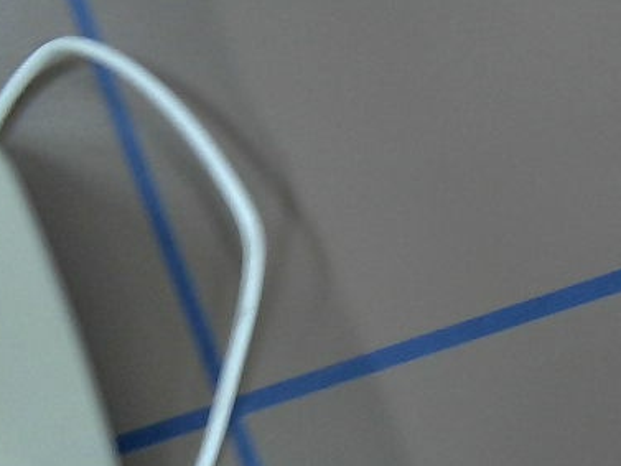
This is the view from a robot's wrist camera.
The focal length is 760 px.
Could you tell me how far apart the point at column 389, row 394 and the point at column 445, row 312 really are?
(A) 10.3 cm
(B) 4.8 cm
B
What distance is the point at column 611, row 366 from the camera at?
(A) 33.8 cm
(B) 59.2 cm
A
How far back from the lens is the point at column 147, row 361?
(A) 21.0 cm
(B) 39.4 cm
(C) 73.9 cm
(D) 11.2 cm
B
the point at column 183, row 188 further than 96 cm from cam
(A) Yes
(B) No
B
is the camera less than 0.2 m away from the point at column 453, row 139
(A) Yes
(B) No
B
